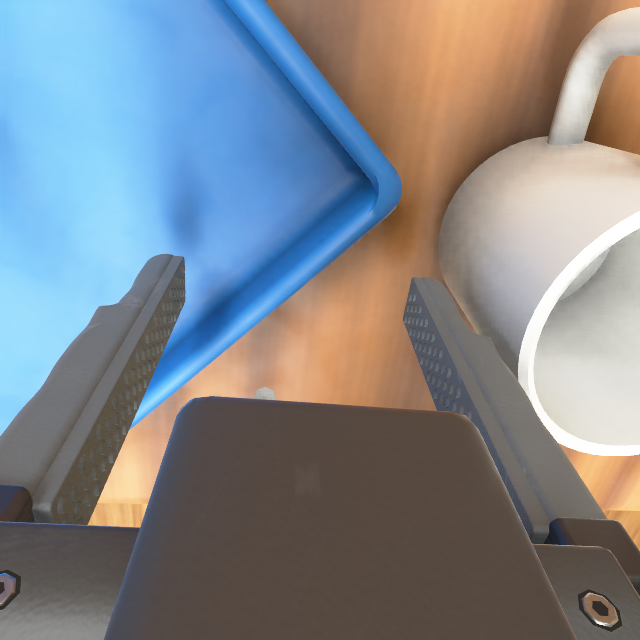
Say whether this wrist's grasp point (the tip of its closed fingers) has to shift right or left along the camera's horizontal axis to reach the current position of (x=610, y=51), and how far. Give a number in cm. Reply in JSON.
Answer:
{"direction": "right", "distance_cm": 8.7}

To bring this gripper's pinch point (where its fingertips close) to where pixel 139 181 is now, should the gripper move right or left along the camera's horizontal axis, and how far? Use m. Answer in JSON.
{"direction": "left", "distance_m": 0.056}

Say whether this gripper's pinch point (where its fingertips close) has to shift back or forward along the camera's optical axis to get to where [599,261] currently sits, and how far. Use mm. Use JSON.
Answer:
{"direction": "forward", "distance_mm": 36}

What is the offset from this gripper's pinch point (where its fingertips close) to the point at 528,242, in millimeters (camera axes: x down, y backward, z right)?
(-10, 36, 63)

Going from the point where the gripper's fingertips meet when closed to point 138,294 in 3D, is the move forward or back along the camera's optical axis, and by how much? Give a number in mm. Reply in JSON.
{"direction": "back", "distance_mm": 35}

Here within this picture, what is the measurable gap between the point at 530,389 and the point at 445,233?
77mm

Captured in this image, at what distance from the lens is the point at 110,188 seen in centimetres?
17.3

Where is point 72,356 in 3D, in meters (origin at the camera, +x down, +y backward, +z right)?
(0.008, -0.105, -0.053)

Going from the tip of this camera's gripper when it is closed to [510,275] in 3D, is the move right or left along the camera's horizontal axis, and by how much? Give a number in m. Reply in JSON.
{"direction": "right", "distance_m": 0.059}

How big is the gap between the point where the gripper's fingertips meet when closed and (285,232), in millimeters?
29

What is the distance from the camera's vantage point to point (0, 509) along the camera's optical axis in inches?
2.70

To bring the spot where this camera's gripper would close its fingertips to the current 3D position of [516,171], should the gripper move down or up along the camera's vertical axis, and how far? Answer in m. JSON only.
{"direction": "up", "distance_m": 0.037}

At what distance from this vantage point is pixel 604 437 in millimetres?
147

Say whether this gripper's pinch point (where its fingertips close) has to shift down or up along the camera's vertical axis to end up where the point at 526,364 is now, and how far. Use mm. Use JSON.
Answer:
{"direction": "down", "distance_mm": 22}

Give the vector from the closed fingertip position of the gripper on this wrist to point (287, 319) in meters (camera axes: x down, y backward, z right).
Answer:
(0.010, -0.045, -0.007)

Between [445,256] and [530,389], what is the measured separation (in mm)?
71

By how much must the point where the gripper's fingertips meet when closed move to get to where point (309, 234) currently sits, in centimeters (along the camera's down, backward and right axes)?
(-2.0, -1.0, 0.4)

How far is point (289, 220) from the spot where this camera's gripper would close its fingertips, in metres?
0.031

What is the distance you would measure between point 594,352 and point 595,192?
79mm

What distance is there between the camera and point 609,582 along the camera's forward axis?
0.201 ft
